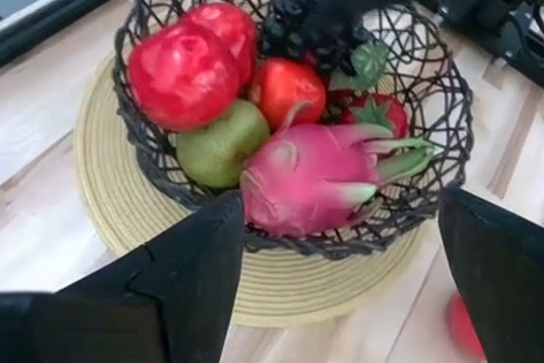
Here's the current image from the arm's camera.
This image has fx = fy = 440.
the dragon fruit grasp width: 7.9 cm
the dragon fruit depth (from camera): 31.8 cm
